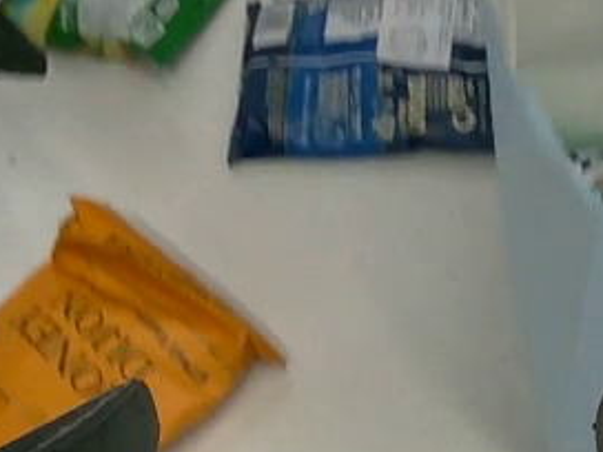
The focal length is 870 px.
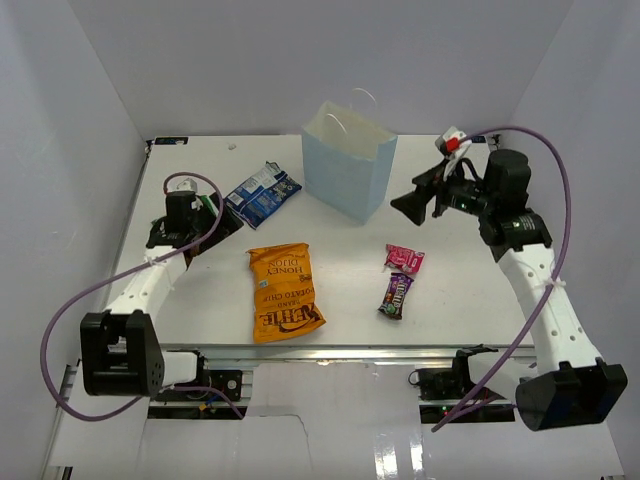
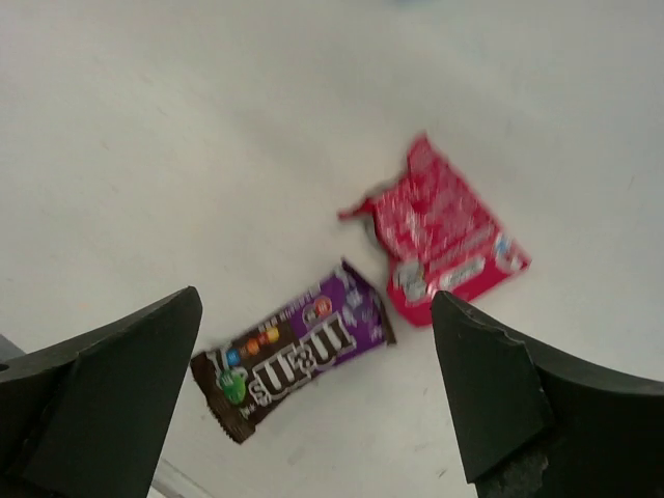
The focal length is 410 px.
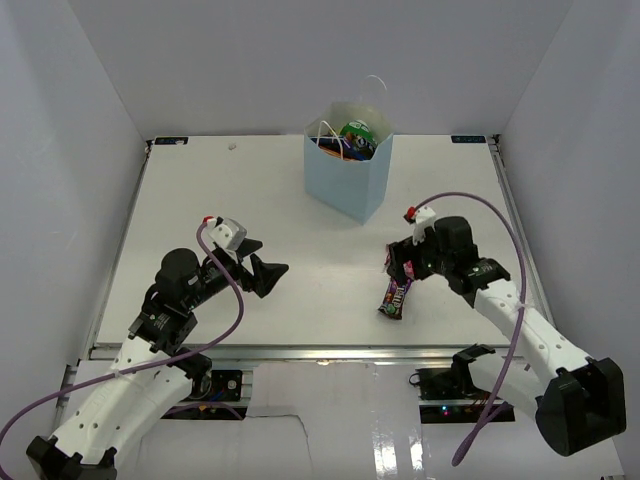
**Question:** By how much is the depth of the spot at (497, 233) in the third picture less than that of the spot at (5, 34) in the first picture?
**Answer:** 23.2 cm

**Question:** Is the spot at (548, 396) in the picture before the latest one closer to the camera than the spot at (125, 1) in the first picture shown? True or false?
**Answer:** true

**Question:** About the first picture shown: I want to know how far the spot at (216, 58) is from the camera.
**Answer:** 68.7 cm

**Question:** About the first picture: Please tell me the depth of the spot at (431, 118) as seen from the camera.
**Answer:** 58.2 cm

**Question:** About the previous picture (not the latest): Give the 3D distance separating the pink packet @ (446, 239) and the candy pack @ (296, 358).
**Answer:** 11.5 cm

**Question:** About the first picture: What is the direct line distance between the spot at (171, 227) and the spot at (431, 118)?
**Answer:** 19.0 cm

